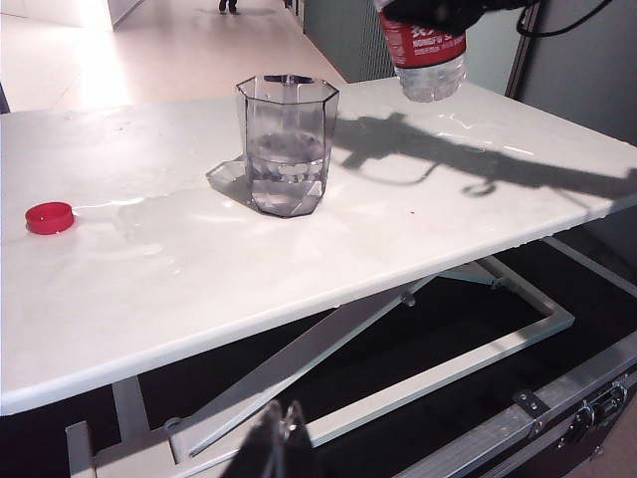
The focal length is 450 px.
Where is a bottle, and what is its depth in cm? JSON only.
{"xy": [428, 55], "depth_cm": 42.4}
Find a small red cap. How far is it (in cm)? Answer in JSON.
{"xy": [50, 218], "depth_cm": 35.7}
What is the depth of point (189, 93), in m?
3.090
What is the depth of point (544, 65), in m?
1.546
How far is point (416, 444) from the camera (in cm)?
48.7
